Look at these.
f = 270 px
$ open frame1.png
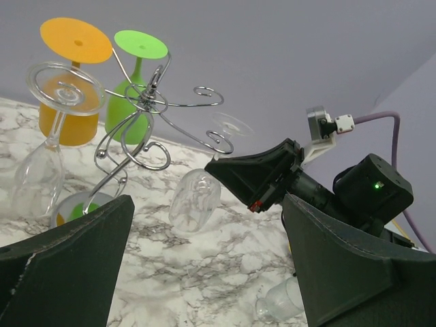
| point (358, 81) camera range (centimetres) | 81.6 |
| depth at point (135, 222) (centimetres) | 58.3 |
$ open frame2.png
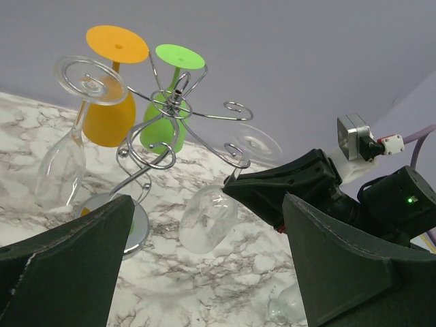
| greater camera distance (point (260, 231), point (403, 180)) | point (260, 231) |
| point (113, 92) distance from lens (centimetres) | 27.6 |
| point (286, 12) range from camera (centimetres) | 59.5 |
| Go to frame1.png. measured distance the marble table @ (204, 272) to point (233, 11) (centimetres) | 58.1 |
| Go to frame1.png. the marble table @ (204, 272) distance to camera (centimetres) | 59.3 |
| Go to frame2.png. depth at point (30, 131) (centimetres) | 58.6 |
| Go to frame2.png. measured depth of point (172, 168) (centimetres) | 73.3 |
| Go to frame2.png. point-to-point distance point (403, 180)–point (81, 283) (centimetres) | 32.1 |
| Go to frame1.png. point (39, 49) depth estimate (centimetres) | 56.4 |
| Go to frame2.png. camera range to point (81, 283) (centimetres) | 9.4 |
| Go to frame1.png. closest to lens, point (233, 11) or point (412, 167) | point (233, 11) |
